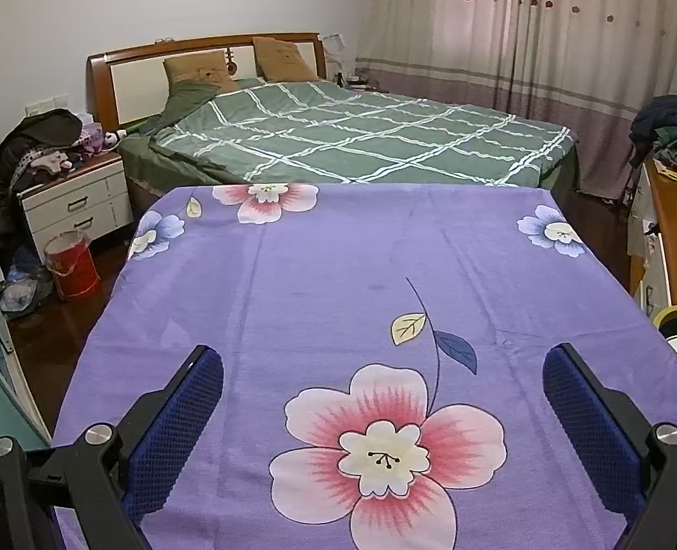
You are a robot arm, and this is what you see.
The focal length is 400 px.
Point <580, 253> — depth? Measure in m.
0.5
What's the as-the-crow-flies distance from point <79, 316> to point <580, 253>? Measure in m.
1.8
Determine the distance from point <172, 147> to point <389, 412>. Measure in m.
1.6
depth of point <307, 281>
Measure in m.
0.4
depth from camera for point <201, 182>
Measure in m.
1.4
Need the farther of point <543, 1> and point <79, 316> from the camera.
point <543, 1>
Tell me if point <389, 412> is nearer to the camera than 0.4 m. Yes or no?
yes
